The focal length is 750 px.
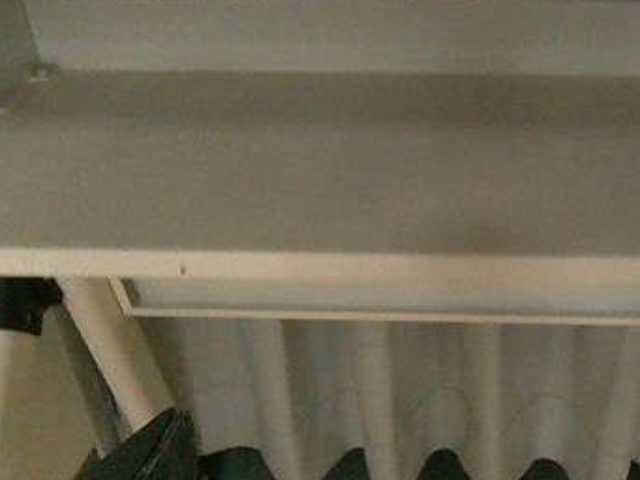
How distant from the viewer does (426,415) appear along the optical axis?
0.835 meters

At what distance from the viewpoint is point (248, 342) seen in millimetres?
807

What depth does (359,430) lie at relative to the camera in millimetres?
883

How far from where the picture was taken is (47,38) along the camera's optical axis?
63.9cm

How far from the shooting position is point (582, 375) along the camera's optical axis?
2.470 feet

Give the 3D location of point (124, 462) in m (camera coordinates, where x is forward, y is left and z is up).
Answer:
(0.087, 0.022, -0.025)

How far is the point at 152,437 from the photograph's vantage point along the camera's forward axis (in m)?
0.093

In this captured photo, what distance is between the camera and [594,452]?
783 mm

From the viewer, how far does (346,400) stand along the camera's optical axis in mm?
866

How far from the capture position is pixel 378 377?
0.777 meters
